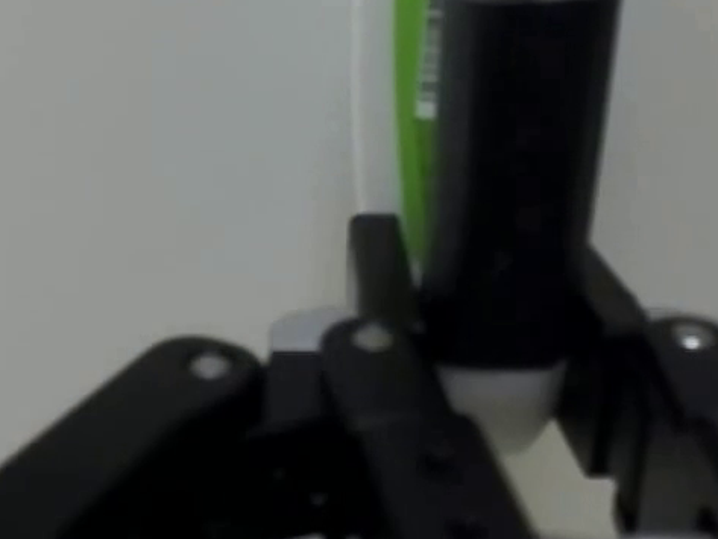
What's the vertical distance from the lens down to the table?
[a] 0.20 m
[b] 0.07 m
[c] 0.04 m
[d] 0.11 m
[a]
